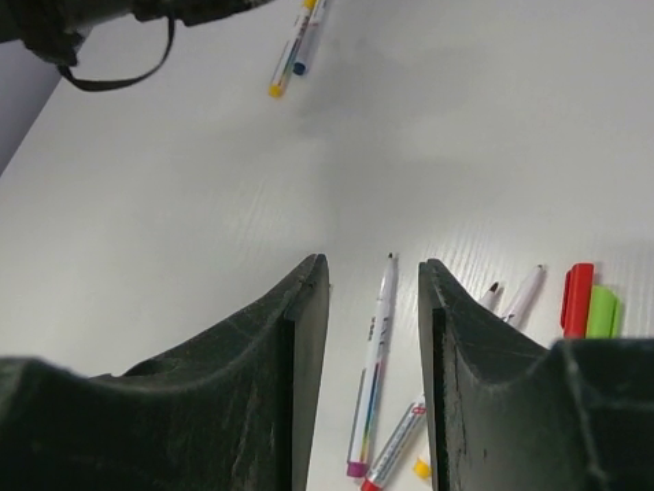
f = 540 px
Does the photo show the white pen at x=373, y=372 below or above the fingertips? Below.
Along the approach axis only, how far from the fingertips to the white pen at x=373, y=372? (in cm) 4.2 centimetres.
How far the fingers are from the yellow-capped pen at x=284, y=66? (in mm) 377 millimetres.
